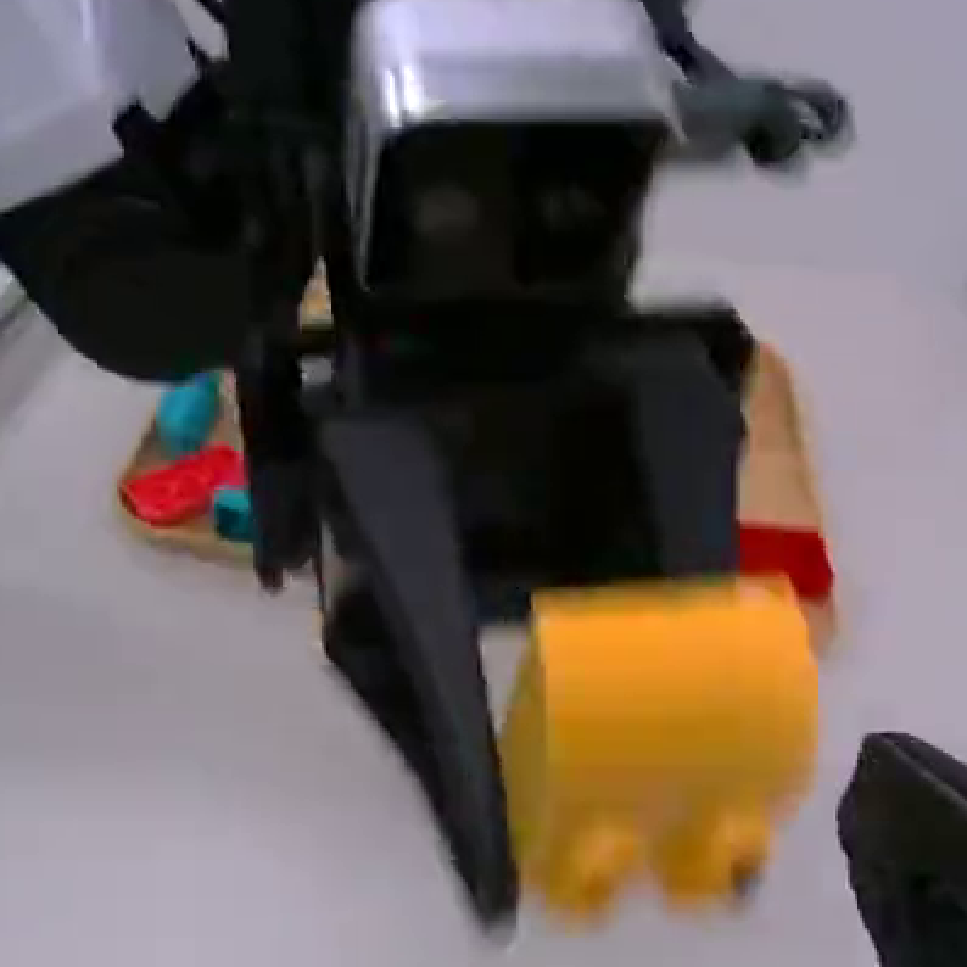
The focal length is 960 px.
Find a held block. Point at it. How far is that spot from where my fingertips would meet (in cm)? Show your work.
Where the fingertips would meet: at (399, 792), depth: about 9.5 cm
Held block: at (671, 727), depth: about 10.6 cm
Ahead = object depth - fingertip depth = 10.6 - 9.5 = 1.1 cm
Right of the fingertips: about 3.0 cm
Down from the fingertips: about -0.3 cm
Distance = sqrt(ahead^2 + right^2 + down^2) = sqrt(1.1^2 + 3.0^2 + (-0.3)^2) = 3.2 cm
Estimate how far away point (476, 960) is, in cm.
35.9
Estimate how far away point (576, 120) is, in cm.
12.6
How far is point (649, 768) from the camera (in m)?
0.11
